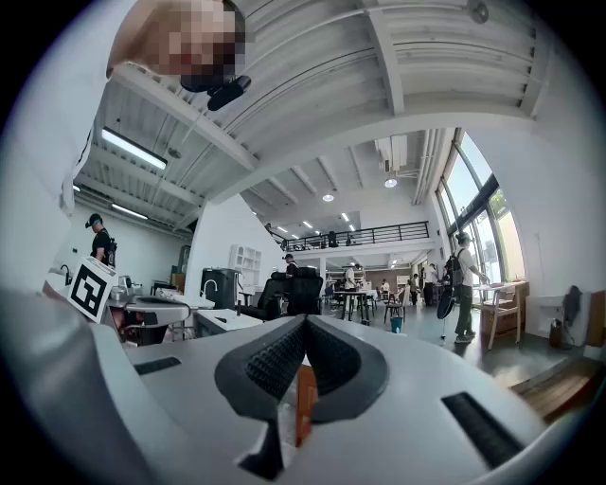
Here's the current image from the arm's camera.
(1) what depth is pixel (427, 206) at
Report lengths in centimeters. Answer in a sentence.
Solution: The distance from the camera to pixel (427, 206) is 377.1 cm.
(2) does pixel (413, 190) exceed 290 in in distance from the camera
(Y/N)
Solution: N
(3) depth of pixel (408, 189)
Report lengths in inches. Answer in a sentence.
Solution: From where the picture was taken, pixel (408, 189) is about 167.9 in away.
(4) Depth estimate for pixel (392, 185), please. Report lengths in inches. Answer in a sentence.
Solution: The range from the camera to pixel (392, 185) is 154.8 in.
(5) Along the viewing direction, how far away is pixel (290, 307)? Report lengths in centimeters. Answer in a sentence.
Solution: Pixel (290, 307) lies at roughly 160.8 cm from the camera.
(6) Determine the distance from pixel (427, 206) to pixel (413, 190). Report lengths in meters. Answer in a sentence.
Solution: distance from pixel (427, 206) to pixel (413, 190) is roughly 0.787 m
